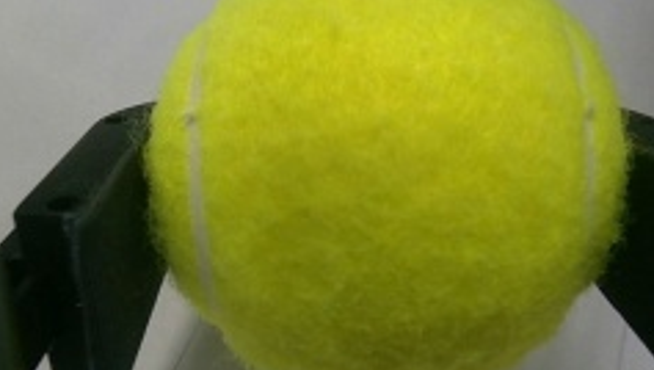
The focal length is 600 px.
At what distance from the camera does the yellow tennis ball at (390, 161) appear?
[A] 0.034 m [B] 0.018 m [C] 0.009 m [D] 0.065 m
D
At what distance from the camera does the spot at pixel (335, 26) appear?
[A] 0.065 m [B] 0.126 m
A
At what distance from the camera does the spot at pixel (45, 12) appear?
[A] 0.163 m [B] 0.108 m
A
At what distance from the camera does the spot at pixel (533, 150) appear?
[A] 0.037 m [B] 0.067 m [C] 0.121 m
B
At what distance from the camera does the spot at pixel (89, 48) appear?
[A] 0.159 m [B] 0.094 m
A
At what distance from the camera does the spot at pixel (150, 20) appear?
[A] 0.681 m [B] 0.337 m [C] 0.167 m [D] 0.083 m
C
